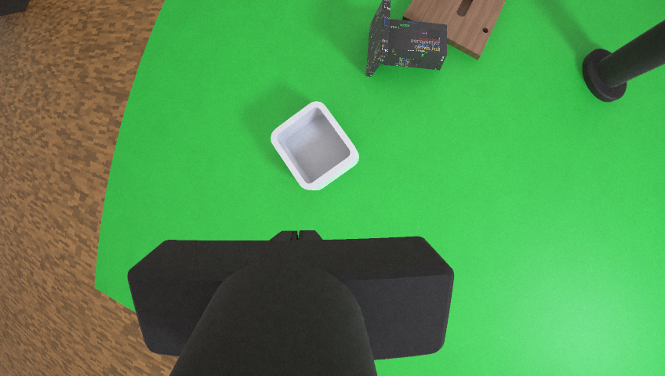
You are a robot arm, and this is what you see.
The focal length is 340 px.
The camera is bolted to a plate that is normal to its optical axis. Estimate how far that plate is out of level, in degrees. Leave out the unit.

8

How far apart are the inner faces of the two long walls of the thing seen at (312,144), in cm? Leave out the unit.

7.0

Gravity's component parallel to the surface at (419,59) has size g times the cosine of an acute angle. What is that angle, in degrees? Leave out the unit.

0

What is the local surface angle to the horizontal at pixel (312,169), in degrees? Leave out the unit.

0

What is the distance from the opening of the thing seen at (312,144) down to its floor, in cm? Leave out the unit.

4.2

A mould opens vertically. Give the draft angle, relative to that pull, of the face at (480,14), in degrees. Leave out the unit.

90

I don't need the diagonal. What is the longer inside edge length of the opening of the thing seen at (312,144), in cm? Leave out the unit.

8.0

